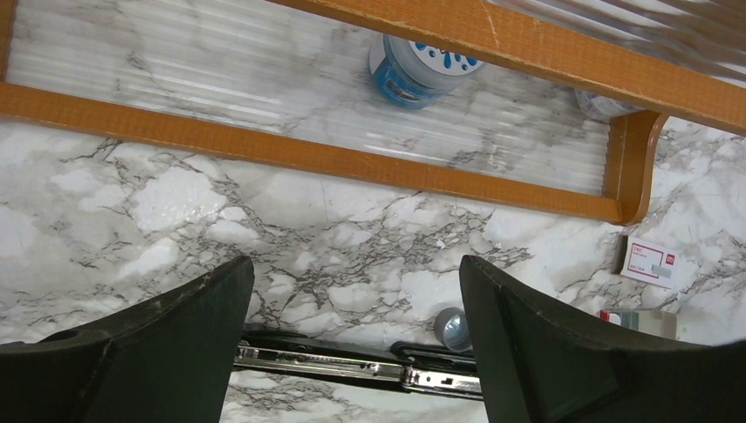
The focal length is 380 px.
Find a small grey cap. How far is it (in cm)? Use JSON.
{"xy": [453, 328], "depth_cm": 31.1}
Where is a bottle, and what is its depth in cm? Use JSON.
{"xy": [418, 66], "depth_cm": 22.3}
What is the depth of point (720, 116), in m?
0.184
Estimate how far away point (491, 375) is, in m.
0.118
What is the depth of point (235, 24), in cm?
27.0
